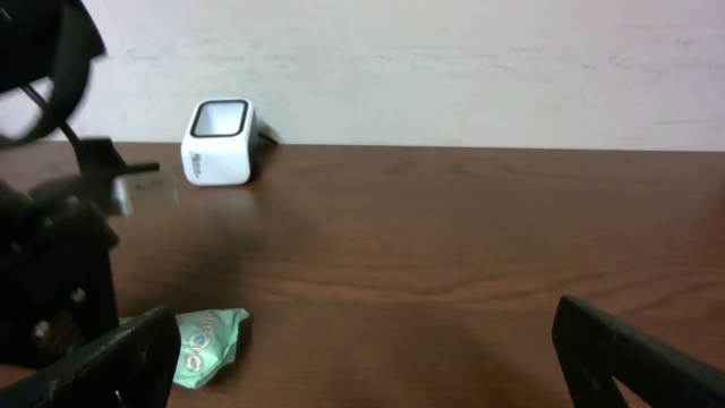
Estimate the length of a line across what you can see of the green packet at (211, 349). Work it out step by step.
True size ≈ 4.8 cm
Opposite edges: (210, 378), (213, 309)
Size in the image = √((213 − 210)² + (378 − 309)²) = 69 px
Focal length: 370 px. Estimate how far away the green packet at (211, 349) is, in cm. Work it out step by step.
Depth = focal length × true size / size in the image = 370 × 4.8 / 69 = 25.7 cm
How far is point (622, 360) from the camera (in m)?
0.070
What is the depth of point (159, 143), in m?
0.637
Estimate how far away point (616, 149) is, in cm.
57.5
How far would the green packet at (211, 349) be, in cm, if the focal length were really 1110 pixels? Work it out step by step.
Depth = focal length × true size / size in the image = 1110 × 4.8 / 69 = 77.2 cm
